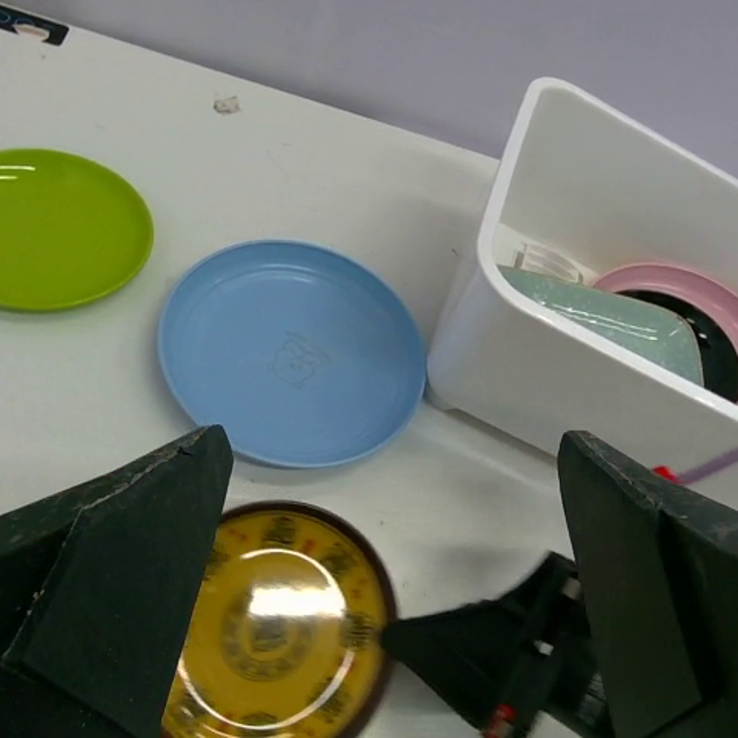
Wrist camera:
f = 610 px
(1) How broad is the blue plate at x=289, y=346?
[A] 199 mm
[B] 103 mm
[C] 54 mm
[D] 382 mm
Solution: [A]
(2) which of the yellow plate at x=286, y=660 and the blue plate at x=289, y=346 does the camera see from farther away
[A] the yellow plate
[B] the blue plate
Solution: [B]
